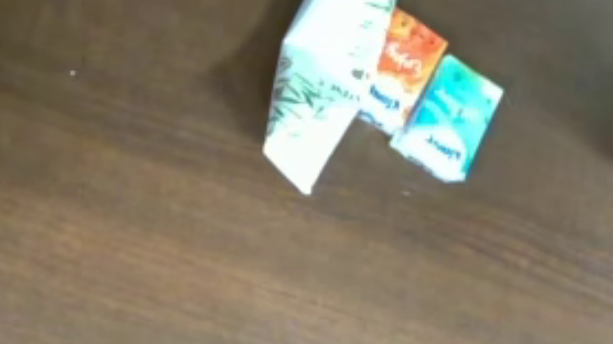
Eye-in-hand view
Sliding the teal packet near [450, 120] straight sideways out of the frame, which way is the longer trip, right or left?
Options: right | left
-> left
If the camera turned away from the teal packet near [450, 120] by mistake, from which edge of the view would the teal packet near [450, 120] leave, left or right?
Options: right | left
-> right
